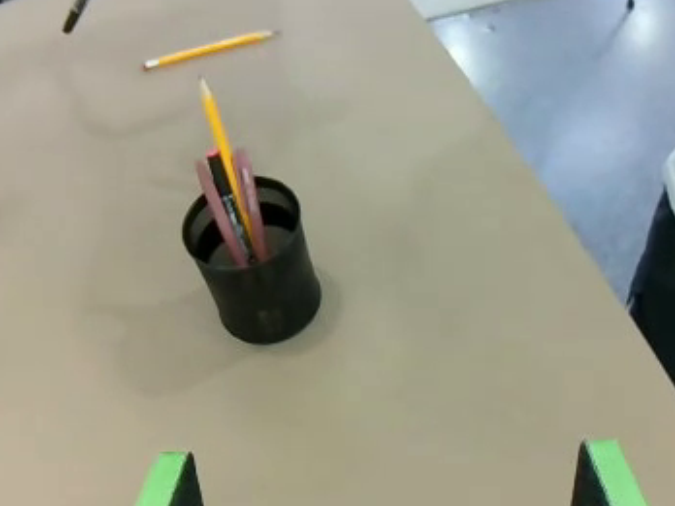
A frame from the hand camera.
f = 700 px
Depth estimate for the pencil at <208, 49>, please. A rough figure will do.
0.76 metres
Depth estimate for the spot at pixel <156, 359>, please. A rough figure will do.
0.53 metres
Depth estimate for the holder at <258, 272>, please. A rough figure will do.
0.46 metres
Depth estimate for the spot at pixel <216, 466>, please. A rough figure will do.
0.47 metres
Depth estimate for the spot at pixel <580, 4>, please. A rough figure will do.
2.32 metres
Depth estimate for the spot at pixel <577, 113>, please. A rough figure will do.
1.98 metres
